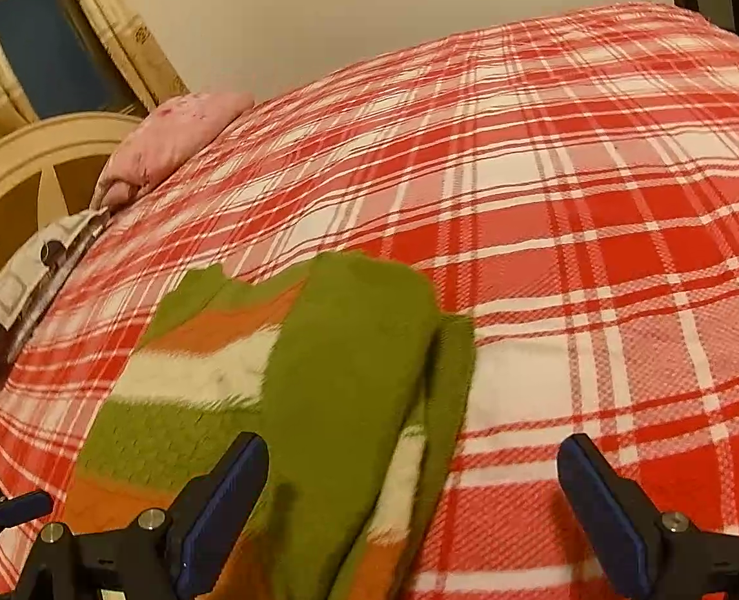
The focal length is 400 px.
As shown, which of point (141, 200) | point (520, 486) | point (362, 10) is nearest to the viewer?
point (520, 486)

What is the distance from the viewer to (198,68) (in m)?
1.473

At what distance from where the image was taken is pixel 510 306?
0.596 feet

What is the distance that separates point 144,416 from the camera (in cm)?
18.3

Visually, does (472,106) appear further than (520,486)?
Yes

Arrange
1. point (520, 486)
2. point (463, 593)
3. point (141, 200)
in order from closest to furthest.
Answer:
point (463, 593), point (520, 486), point (141, 200)

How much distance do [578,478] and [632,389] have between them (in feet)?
0.211

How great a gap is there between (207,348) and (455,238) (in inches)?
6.16

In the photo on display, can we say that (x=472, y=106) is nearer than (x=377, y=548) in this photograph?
No

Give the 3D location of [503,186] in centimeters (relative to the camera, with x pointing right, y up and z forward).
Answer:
(8.7, 7.7, 24.6)

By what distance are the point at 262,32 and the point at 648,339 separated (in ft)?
6.048

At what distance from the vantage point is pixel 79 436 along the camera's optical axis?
0.286 metres

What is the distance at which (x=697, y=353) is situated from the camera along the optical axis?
121 millimetres

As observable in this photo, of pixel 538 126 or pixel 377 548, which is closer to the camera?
pixel 377 548

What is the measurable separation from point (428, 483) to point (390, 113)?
471 mm

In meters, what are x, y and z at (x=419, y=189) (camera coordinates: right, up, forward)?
(0.036, 0.083, 0.286)

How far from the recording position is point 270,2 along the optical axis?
1318 millimetres

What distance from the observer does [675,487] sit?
9.4cm

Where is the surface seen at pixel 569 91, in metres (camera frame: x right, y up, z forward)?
(0.200, 0.222, 0.334)

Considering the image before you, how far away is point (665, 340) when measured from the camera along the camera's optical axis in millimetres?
133

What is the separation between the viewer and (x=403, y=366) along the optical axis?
0.154 meters

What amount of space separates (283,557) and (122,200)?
116.3 cm

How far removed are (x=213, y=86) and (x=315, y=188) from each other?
1.600 meters
